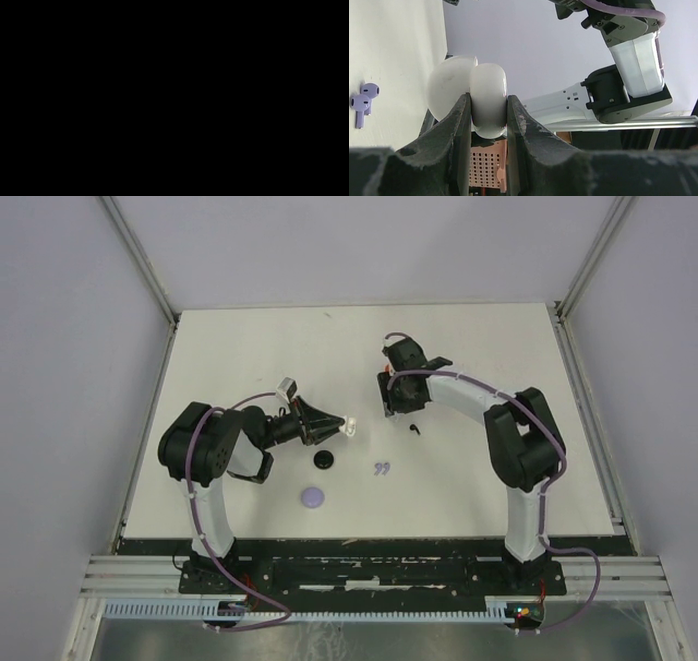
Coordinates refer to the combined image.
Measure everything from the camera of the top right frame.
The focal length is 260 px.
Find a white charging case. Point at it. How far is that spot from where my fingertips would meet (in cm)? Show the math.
Where the fingertips would meet: pixel (489, 97), depth ≈ 14.9 cm
White charging case: pixel (457, 87), depth ≈ 15.2 cm
Ahead = object depth - fingertip depth = 15.2 - 14.9 = 0.3 cm
Right of the fingertips ≈ -1.9 cm
Down from the fingertips ≈ -0.5 cm
Straight-line distance = √(ahead² + right² + down²) = √(0.3² + (-1.9)² + (-0.5)²) = 2.0 cm
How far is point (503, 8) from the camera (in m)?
0.79
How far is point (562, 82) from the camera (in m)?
0.91
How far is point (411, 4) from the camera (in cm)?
42.4
